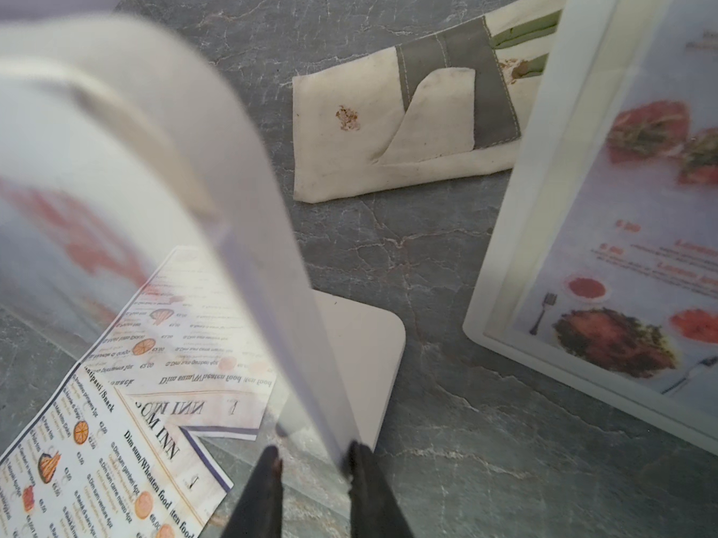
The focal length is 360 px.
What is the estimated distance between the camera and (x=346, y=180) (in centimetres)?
26.9

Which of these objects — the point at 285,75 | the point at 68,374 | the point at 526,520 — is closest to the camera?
the point at 526,520

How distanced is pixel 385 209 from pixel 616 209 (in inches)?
5.88

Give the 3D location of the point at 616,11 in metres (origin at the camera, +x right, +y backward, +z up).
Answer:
(0.059, -0.092, 0.056)

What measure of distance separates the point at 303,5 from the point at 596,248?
36.9cm

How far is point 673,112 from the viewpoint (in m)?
0.101

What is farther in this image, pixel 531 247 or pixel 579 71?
pixel 531 247

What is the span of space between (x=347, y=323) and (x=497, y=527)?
120mm

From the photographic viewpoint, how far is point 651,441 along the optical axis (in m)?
0.187

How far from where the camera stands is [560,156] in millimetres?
121

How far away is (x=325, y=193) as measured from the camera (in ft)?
0.884

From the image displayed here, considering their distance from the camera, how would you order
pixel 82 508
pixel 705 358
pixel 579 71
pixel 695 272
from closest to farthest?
pixel 579 71 < pixel 695 272 < pixel 705 358 < pixel 82 508

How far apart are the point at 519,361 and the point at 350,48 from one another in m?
0.281

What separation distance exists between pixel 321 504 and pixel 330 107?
0.268m

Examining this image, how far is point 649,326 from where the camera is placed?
0.151 meters

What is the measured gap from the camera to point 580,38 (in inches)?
3.88

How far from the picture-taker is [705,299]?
0.132m

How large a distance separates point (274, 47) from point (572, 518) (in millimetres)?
404

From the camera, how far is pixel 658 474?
18.2 cm

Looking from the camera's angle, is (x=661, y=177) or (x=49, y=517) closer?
(x=661, y=177)

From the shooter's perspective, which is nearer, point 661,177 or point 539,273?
point 661,177

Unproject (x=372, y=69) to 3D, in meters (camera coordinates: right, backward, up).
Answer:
(0.009, -0.307, 0.158)

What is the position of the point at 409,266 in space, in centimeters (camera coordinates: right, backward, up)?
(3.1, -24.0, 0.2)
